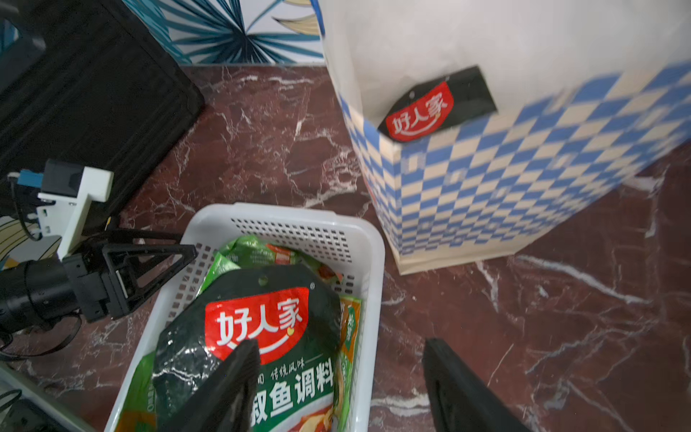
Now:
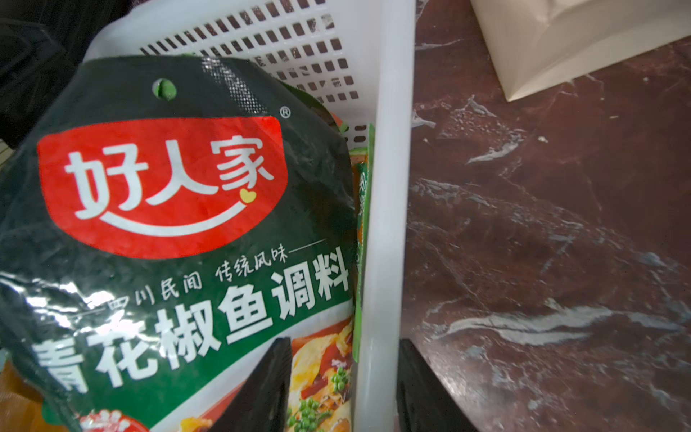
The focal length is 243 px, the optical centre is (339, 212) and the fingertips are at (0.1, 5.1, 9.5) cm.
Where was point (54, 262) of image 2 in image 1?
[201, 367]
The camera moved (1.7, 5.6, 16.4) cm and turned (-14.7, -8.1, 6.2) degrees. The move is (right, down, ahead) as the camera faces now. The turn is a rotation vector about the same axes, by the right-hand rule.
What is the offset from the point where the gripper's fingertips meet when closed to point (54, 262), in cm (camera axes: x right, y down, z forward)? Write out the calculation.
Same point in image 1: (201, 367)
Lens distortion: small
Corrected for the turn = (201, 367) rotated by (14.7, 8.1, -6.2) degrees = (267, 294)
Shift in x = 267 − 54 = 213 px
Pixels from centre = 267 − 339 = -72 px
Depth = (focal length × move right − pixels from centre × move ahead) ÷ shift = (243 × 1.7 − (-72) × 16.4) ÷ 213 = (413.1 − (-1180.8)) ÷ 213 = 1593.9 ÷ 213 = 7.5 cm
Right of the camera = (x − centre x) × depth ÷ focal length = (54 − 339) × 7.5 ÷ 243 = -8.8 cm
Down from the camera = (y − centre y) × depth ÷ focal length = (262 − 212) × 7.5 ÷ 243 = 1.5 cm
From the fingertips = (right, down, depth) − fingertips = (-8.8, 1.5, 7.5) − (0.1, 5.1, 9.5) = (-8.9, -3.6, -2.0) cm
Would the fingertips close on that exact spot? no
